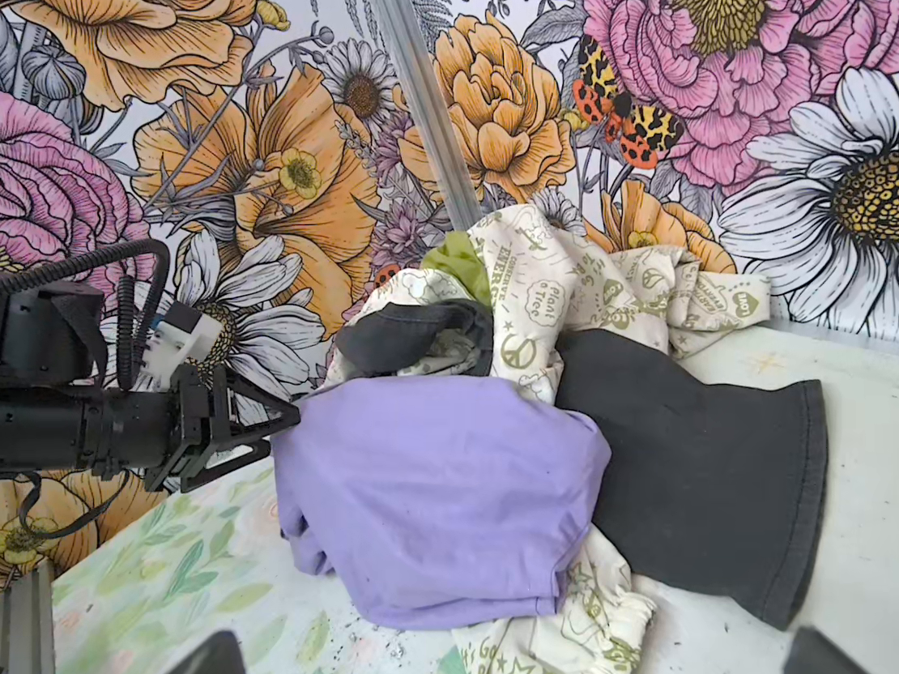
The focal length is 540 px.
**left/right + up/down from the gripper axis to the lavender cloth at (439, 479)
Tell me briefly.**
You'd move 5.3 cm to the left and 18.8 cm down.

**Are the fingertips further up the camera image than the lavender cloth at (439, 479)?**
No.

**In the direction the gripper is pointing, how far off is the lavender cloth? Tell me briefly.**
About 27.3 cm.

